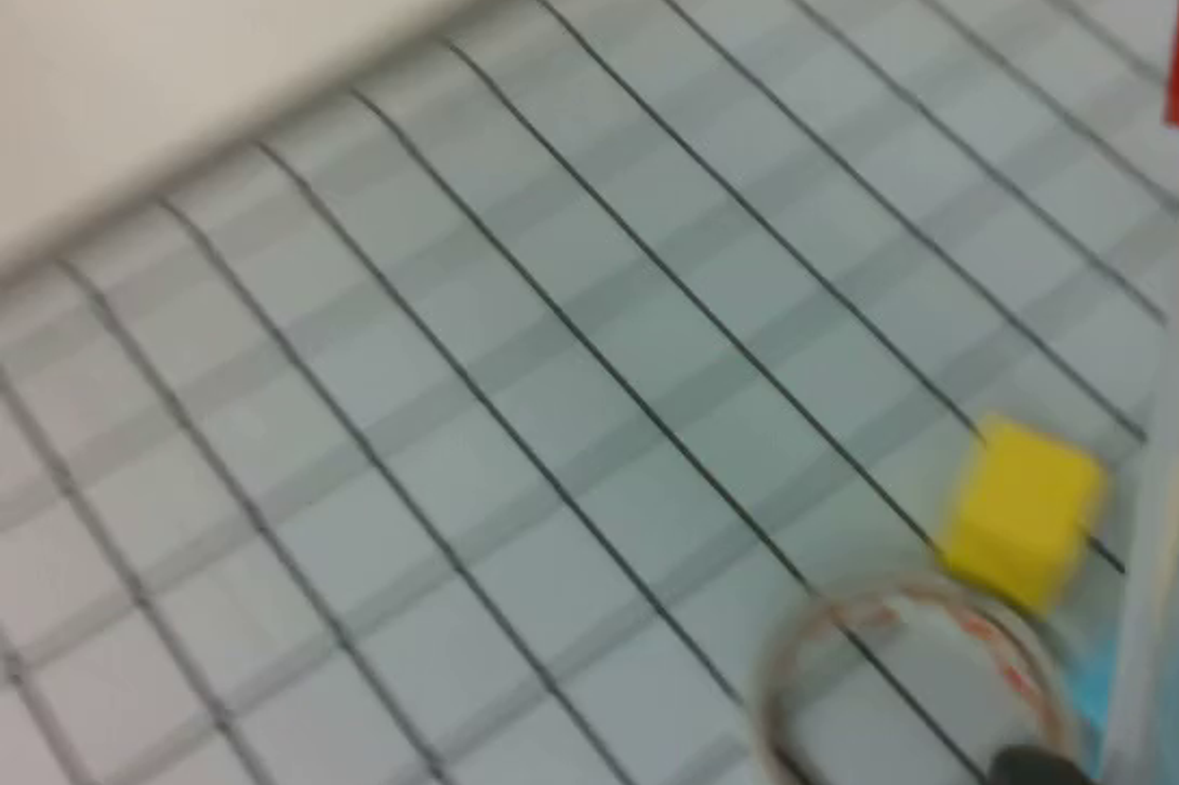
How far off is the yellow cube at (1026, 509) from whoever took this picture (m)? 0.379 m.
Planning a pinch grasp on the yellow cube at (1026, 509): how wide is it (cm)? 3.7 cm.
